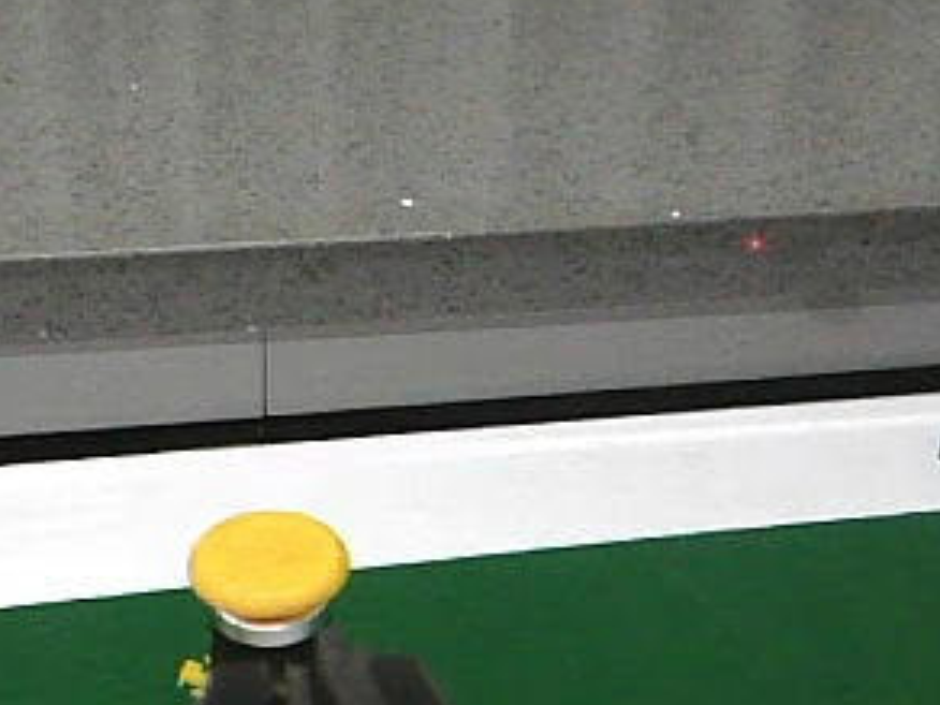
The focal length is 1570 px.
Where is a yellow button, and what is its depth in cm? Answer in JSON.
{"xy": [255, 552], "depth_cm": 30.7}
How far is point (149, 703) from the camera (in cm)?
43.7
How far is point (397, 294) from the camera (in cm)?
64.4
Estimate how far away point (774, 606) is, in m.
0.467
